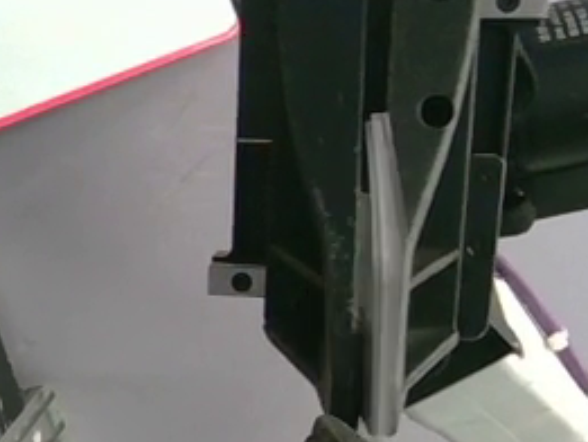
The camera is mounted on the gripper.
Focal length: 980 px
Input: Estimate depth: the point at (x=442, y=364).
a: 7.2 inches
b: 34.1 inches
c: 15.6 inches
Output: c
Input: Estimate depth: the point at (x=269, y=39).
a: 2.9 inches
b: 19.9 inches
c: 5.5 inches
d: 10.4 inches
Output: d
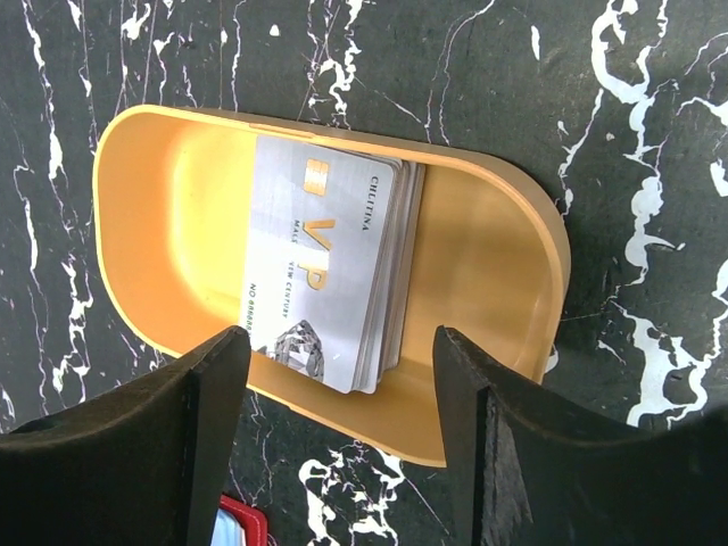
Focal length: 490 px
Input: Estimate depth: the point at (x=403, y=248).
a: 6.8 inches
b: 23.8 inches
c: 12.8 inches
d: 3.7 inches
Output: a
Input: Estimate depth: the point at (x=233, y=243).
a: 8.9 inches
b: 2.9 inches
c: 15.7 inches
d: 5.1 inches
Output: a
